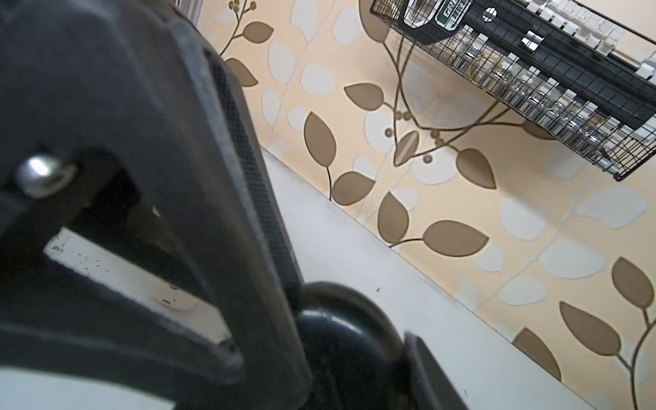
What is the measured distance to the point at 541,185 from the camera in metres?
0.545

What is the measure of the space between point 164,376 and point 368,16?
0.642m

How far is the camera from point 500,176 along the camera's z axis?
0.566m

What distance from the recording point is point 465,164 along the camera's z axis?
0.584m

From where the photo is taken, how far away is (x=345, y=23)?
59.6cm

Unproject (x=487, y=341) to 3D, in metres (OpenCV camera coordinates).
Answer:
(0.275, 0.217, 0.575)

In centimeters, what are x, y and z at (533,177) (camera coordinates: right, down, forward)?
(34.8, -4.7, 54.7)

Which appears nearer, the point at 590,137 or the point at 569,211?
the point at 590,137

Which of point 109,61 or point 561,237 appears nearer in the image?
point 109,61

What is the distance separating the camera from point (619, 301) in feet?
1.800

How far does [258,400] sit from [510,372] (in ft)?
1.972

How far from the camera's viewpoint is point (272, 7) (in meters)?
0.647

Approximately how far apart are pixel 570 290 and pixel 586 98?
35.4 cm

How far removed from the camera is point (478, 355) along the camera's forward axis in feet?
1.750

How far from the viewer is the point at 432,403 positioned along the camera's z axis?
0.074m

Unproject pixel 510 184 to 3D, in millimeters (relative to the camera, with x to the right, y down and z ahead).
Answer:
(319, -36, 564)

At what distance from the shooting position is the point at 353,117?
2.109 feet

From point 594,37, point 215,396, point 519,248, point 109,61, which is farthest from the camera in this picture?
point 519,248

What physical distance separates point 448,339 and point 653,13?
1.718ft

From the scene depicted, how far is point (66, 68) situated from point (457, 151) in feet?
2.010

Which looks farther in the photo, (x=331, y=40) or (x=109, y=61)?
(x=331, y=40)

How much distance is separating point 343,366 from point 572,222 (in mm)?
612

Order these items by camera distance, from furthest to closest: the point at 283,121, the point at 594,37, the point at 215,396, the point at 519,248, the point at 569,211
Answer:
the point at 283,121
the point at 519,248
the point at 569,211
the point at 594,37
the point at 215,396
